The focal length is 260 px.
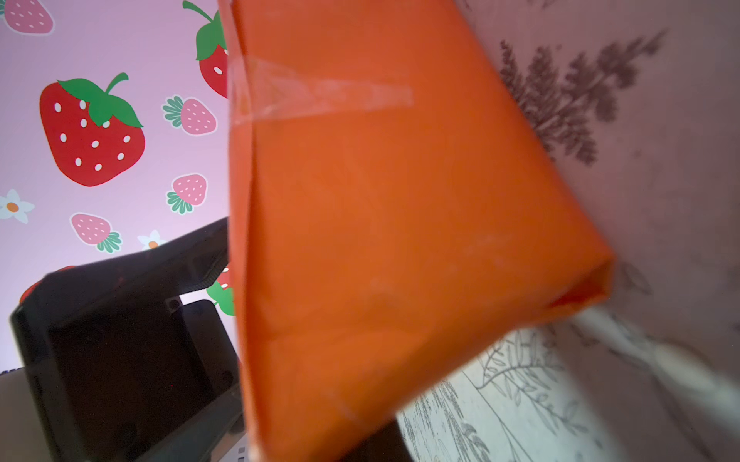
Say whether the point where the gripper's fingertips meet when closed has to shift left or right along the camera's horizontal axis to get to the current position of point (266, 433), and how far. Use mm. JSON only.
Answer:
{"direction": "left", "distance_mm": 19}

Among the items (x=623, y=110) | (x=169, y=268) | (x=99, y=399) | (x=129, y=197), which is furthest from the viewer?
(x=129, y=197)

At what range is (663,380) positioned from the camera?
0.049m

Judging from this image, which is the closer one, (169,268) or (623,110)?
(623,110)

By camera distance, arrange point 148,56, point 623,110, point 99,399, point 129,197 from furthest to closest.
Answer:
1. point 129,197
2. point 148,56
3. point 99,399
4. point 623,110

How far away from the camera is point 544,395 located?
0.078 metres

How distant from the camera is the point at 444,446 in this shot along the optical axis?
165mm

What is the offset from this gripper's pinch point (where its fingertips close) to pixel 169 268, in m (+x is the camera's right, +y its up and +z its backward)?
(-0.084, 0.034, -0.014)

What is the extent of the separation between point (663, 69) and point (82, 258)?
85.7 centimetres

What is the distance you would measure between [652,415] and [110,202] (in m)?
0.781

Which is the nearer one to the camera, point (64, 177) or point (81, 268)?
point (81, 268)

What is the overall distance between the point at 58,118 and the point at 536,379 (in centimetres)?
79.6

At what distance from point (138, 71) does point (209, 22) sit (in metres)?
0.162

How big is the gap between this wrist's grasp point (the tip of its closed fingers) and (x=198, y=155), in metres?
0.615

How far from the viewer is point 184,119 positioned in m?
0.533

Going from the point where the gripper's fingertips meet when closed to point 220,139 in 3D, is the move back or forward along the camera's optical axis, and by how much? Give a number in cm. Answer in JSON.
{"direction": "forward", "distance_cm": 46.1}

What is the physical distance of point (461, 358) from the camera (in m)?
0.057

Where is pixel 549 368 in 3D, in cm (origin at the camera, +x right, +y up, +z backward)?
(5.3, -3.8, -7.5)

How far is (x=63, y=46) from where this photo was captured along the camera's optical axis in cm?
46.6

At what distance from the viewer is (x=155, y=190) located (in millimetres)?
558

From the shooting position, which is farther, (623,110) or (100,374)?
(100,374)

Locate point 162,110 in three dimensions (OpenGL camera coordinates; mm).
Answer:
(-409, 218, -521)

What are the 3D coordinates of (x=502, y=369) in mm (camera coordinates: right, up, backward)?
(51, -50, -96)

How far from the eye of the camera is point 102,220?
1.817 ft

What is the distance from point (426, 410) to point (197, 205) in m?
0.601

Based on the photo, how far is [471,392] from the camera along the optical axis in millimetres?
79

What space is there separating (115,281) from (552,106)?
0.501ft
